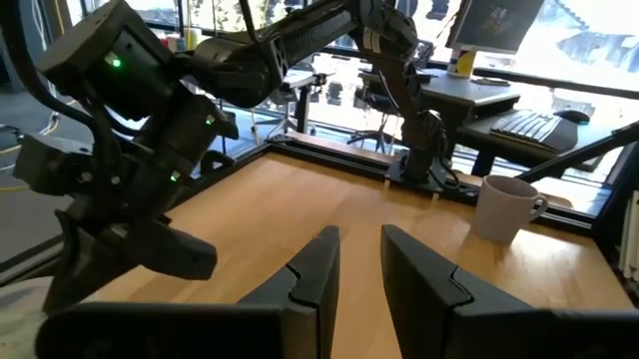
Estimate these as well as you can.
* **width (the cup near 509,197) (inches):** 4.2
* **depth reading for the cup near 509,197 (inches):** 20.8
